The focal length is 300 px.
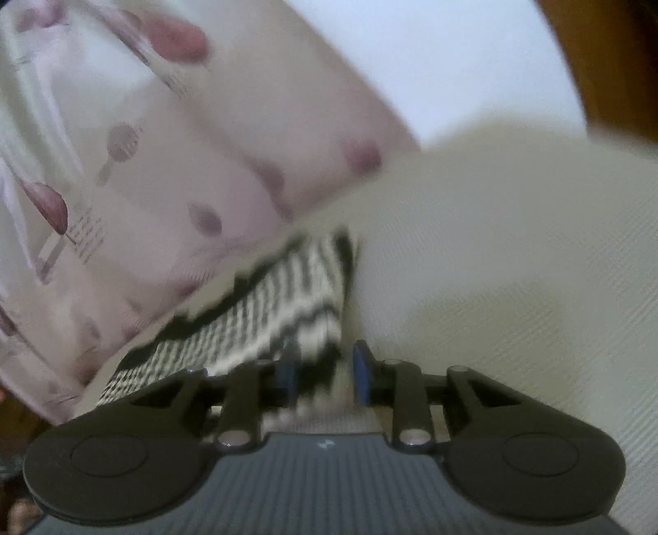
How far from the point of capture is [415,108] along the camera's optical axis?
0.436 meters

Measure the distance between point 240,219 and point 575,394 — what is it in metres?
0.538

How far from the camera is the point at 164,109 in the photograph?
1.375ft

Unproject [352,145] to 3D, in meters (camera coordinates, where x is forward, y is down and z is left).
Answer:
(0.461, -0.203, -0.042)

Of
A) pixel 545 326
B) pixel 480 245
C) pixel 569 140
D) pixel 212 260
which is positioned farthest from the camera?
pixel 212 260

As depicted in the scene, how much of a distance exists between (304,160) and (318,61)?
0.163m

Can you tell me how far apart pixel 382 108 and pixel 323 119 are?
0.317 ft

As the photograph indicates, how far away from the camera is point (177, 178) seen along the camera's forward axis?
490 millimetres

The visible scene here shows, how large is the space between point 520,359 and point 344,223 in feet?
0.993

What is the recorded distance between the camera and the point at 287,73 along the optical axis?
393mm

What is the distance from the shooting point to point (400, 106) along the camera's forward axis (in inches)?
17.09

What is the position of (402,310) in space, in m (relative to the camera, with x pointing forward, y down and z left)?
(0.203, 0.025, -0.052)

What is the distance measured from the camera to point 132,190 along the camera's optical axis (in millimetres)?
488

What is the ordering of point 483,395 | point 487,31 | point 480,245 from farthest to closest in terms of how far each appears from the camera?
point 487,31 > point 480,245 > point 483,395

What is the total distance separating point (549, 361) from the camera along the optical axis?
0.360ft

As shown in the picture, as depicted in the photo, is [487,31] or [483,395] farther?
[487,31]

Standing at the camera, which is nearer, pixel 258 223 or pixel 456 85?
pixel 456 85

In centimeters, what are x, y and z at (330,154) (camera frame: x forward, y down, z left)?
(46.4, -18.8, -0.8)

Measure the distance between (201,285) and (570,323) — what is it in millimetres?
619

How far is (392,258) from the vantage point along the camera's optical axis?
0.264 metres

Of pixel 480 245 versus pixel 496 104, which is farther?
pixel 496 104

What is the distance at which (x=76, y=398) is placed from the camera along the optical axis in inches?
29.00

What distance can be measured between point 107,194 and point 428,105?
23.98 inches
